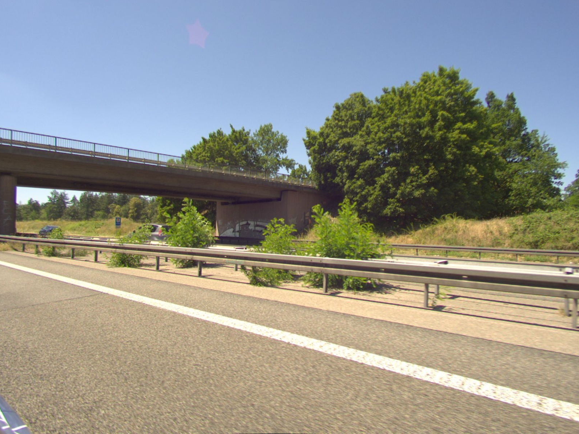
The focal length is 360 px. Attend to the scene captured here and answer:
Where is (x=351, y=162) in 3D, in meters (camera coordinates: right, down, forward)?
(5.91, -5.08, 34.64)

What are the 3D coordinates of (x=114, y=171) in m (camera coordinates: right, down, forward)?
(-13.72, -3.48, 27.79)

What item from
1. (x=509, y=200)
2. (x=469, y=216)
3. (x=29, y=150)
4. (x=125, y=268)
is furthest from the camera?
(x=509, y=200)

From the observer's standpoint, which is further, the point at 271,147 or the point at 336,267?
the point at 271,147

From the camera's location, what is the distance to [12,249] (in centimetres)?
1872

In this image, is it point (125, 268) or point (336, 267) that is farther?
point (125, 268)

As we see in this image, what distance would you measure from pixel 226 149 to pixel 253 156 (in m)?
6.13

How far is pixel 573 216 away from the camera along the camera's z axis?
24797 millimetres

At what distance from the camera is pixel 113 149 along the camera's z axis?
1042 inches

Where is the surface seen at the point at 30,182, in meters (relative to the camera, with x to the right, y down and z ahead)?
(-22.34, -2.91, 30.36)

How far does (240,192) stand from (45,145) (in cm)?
1805

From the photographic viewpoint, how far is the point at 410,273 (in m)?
6.12

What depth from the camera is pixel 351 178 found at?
36.4 meters

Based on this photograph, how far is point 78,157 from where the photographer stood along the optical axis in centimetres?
2465

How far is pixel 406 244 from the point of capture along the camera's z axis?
26.5m

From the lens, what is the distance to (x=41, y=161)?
23.8 meters

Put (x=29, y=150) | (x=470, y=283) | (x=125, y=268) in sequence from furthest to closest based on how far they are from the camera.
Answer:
(x=29, y=150) > (x=125, y=268) > (x=470, y=283)

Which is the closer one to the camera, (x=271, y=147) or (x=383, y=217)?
(x=383, y=217)

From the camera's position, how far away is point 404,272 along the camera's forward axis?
20.4 feet

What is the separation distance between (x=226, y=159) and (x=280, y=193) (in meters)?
15.3

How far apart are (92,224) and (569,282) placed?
7814cm

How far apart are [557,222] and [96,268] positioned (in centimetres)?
2749

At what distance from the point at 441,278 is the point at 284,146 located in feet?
184
